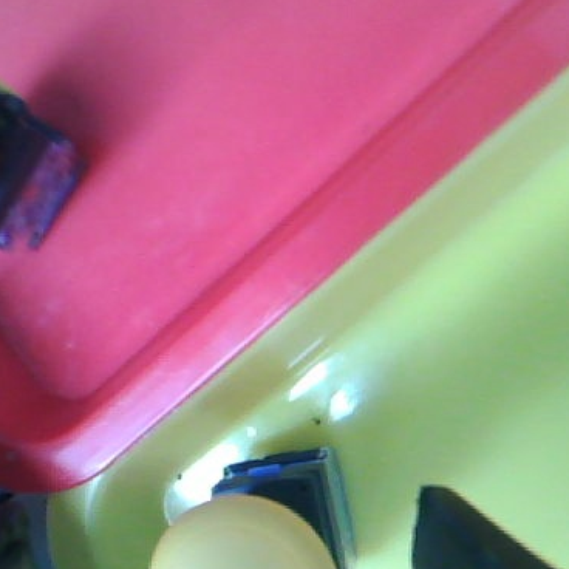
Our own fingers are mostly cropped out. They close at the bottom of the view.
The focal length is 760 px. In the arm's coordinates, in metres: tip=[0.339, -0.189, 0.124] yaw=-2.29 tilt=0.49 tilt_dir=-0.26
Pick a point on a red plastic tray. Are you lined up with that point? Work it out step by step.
Red plastic tray: pixel (255, 132)
Spot straight below the gripper: (270, 524)
Error right in the picture ≈ -0.013 m
Error up in the picture ≈ 0.101 m
Picture right, in the arm's axes = (cos(yaw), sin(yaw)) = (cos(-2.29), sin(-2.29)) = (-0.659, -0.752)
Picture up, in the arm's axes = (-sin(yaw), cos(yaw)) = (0.752, -0.659)
Move = error right × picture right + error up × picture up = -0.013 × (-0.659, -0.752) + 0.101 × (0.752, -0.659) = (0.085, -0.057) m
Goal = tip + move = (0.339, -0.189) + (0.085, -0.057) = (0.424, -0.246) m
Length of the move = √(0.085² + (-0.057)²) = 0.102 m
Lined up (within 0.02 m)? 0.102 ≥ 0.02, so no
